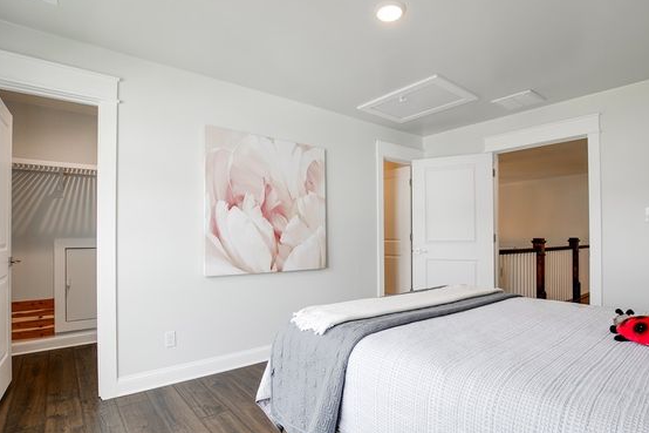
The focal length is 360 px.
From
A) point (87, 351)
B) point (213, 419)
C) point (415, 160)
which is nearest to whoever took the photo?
point (213, 419)

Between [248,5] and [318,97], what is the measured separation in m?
1.36

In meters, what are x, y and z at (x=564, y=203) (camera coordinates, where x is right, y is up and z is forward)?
(4.92, 0.26, 7.26)

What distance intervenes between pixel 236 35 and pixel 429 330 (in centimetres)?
207

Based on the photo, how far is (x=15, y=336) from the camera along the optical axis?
3.32 meters

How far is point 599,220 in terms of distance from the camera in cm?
309

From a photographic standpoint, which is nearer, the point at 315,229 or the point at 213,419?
the point at 213,419

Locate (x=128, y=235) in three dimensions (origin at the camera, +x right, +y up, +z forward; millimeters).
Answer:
(-1352, -133, 2498)

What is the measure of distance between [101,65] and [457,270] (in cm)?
369

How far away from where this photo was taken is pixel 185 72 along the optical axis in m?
2.80

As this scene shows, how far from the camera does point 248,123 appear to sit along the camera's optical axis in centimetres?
311

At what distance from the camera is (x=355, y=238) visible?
3800 mm

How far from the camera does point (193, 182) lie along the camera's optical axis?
2.80 metres

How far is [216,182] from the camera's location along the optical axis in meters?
2.85

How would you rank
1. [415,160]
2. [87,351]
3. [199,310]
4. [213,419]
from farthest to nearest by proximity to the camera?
[415,160], [87,351], [199,310], [213,419]

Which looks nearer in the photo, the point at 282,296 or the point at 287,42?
the point at 287,42

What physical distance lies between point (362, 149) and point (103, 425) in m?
3.17

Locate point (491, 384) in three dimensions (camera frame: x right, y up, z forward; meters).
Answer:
(0.48, -0.48, 1.00)

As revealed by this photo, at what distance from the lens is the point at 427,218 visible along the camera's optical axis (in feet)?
13.7

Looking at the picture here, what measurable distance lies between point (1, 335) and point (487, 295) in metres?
3.16

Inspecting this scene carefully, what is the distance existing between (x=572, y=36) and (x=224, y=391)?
10.7ft

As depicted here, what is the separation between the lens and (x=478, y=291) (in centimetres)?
228

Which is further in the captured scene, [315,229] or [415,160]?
[415,160]
